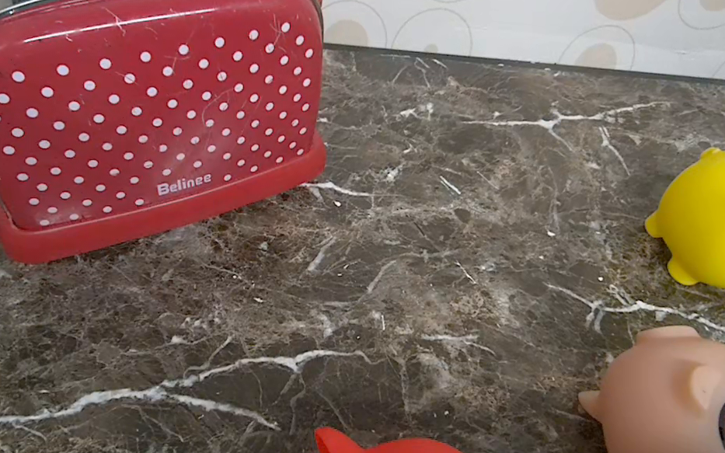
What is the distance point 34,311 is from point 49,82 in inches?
6.88

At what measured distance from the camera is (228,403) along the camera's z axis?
1.204 feet

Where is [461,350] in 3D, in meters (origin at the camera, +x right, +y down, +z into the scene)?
(0.078, 0.094, 0.430)

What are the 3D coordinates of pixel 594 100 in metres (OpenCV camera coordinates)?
(0.274, -0.141, 0.655)

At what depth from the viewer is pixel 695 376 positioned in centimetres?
32.5

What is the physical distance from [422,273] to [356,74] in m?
0.25

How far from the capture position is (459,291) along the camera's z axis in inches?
18.13

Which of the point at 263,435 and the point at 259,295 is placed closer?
the point at 263,435

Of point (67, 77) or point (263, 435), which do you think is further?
point (263, 435)

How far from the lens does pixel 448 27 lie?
2.206ft

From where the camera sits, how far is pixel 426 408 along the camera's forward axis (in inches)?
15.57

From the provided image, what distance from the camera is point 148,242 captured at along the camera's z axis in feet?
1.40

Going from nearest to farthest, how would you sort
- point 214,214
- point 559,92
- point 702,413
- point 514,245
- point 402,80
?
1. point 702,413
2. point 214,214
3. point 514,245
4. point 402,80
5. point 559,92

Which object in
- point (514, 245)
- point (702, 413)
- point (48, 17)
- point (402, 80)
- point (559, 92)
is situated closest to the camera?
point (48, 17)

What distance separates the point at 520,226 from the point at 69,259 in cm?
40.5

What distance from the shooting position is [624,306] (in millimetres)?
486

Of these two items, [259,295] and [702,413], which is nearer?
[702,413]

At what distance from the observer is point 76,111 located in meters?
0.31

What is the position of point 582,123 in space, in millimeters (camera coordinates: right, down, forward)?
(248, -111, 625)

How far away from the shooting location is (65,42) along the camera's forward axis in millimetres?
284

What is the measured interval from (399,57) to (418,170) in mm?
171

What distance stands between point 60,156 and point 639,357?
1.330 feet

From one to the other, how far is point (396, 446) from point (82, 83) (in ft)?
0.90
